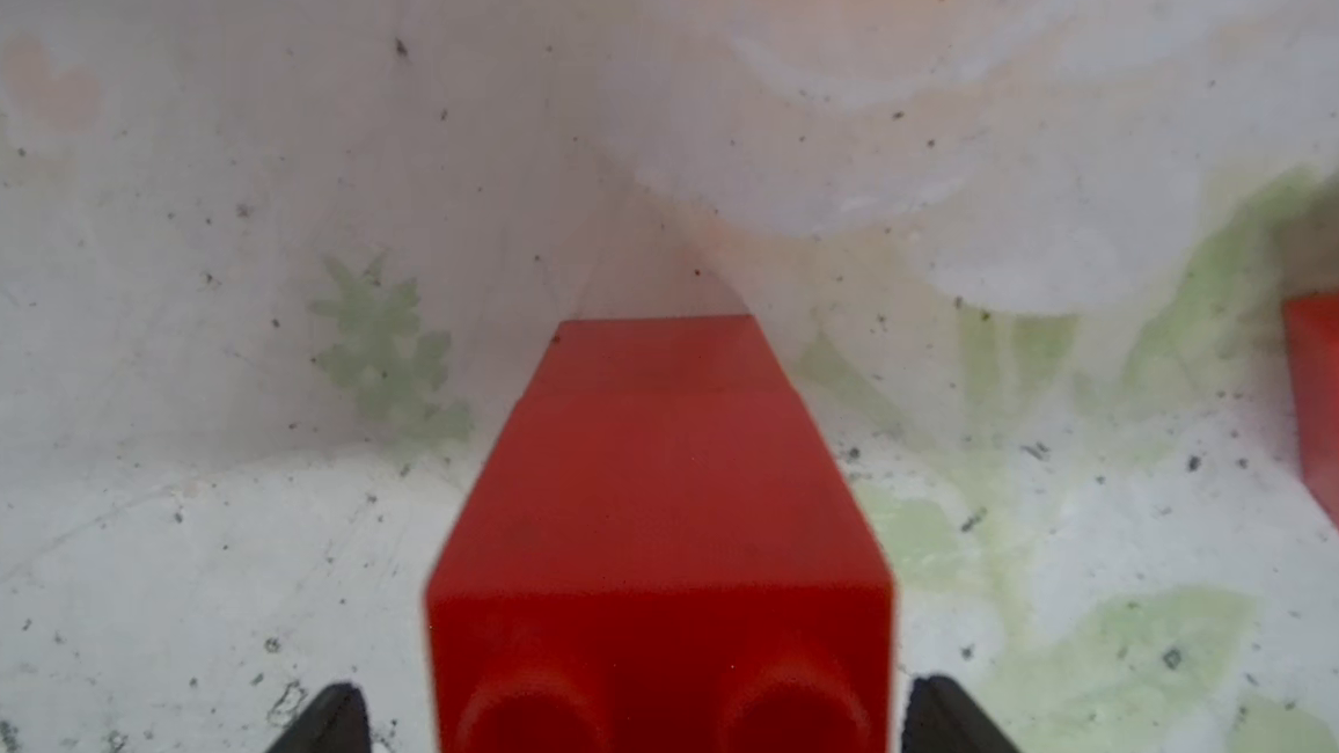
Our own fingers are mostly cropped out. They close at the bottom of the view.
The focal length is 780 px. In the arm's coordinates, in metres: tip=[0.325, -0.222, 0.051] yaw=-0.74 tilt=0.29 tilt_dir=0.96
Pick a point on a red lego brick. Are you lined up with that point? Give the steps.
Red lego brick: at (659, 598)
Where the gripper would land: (656, 556)
Offset right in the image ≈ 0.002 m
Offset up in the image ≈ 0.039 m (as if seen from straight overhead; perspective puts the point's pixel below the landing spot)
Image right, in the arm's axes = (cos(yaw), sin(yaw)) = (cos(-0.74), sin(-0.74)) = (0.738, -0.674)
Image up, in the arm's axes = (-sin(yaw), cos(yaw)) = (0.674, 0.738)
Move = offset right × image right + offset up × image up = 0.002 × (0.738, -0.674) + 0.039 × (0.674, 0.738) = (0.028, 0.027) m
Goal = tip + move = (0.325, -0.222) + (0.028, 0.027) = (0.353, -0.195) m
Length of the move = √(0.028² + 0.027²) = 0.039 m
Lined up (within 0.02 m)? 0.039 ≥ 0.02, so no
